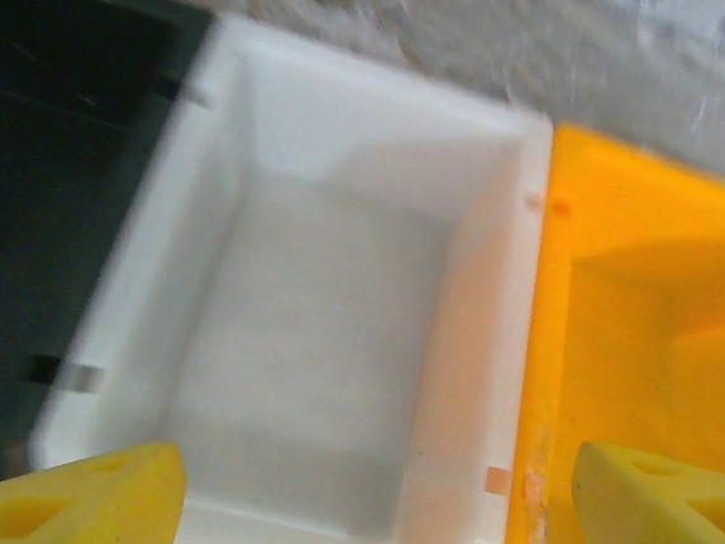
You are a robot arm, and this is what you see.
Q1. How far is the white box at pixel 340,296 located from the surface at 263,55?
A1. 10.4 centimeters.

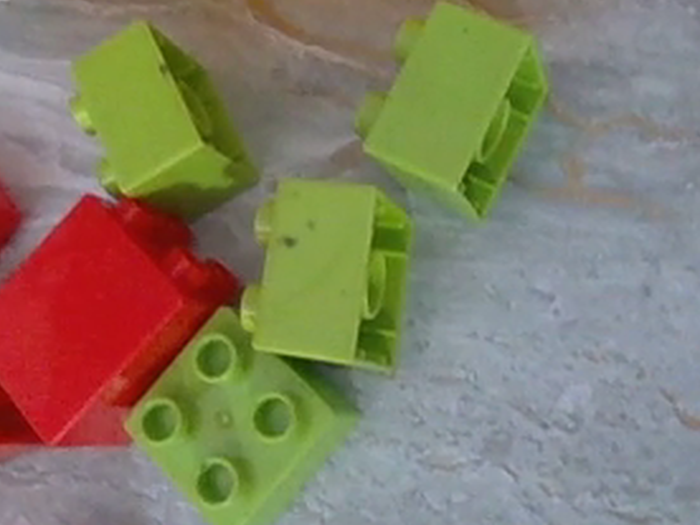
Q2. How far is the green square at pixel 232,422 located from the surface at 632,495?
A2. 7.5 centimeters.

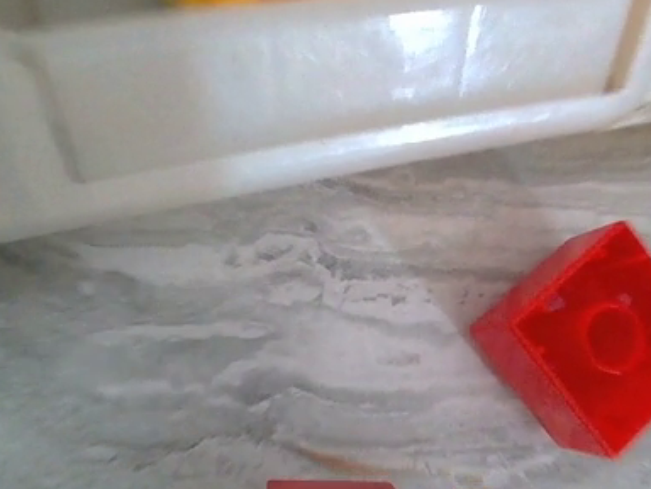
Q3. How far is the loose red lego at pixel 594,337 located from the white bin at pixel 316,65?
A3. 6.9 centimeters.

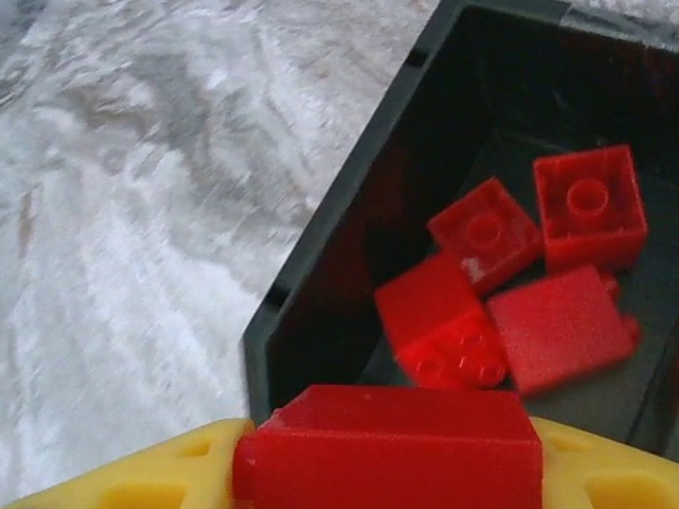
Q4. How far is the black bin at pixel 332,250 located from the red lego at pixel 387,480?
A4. 11.5 centimeters.

